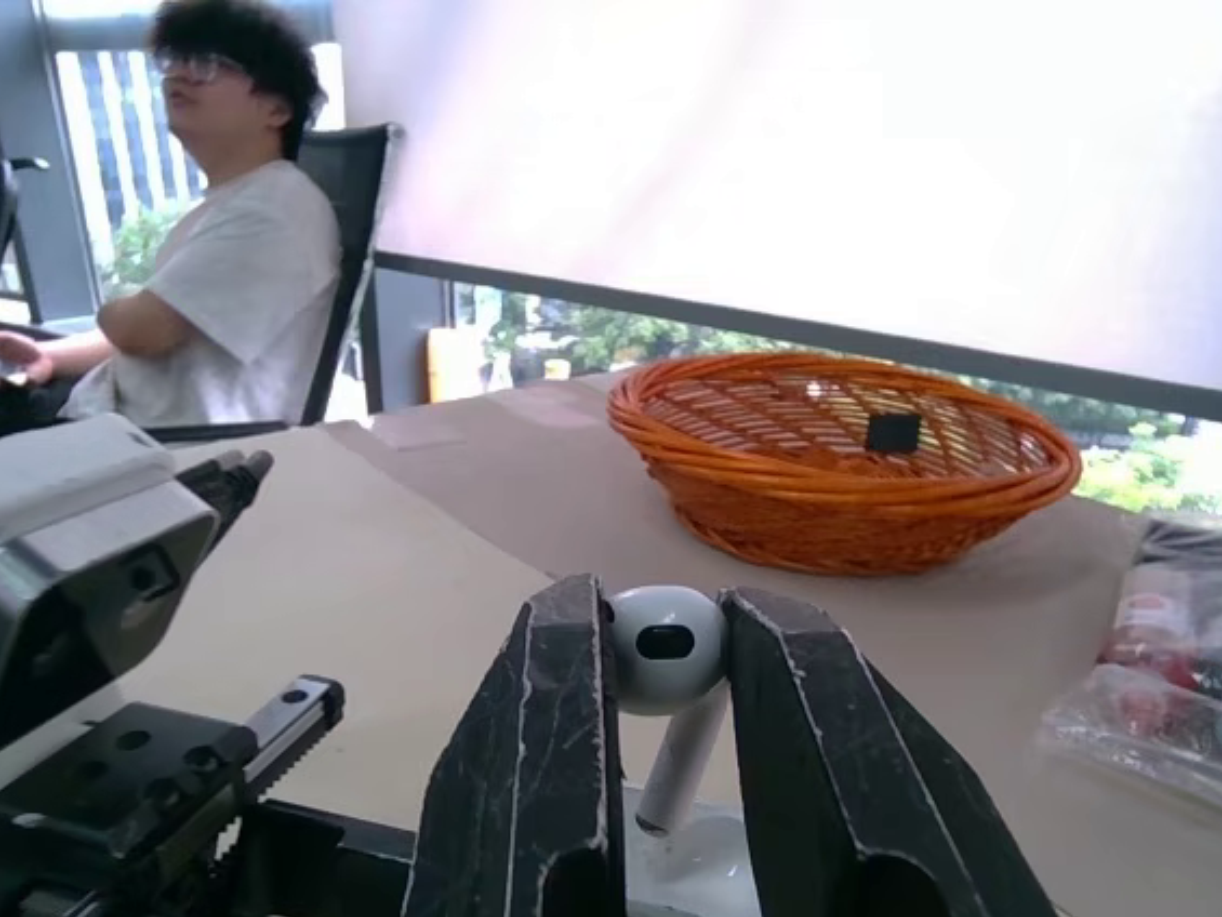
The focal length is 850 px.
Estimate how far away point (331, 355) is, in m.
1.04
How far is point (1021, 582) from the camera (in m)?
0.46
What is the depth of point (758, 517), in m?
0.43
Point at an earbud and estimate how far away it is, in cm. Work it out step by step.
Position in the image: (665, 628)
Edge pixels: (668, 587), (668, 714)
Span in the image = 714 - 587 = 127 px
Real span ≈ 1.5 cm
Depth = focal length · real span / span in the image = 850 · 1.5 / 127 = 10.0 cm
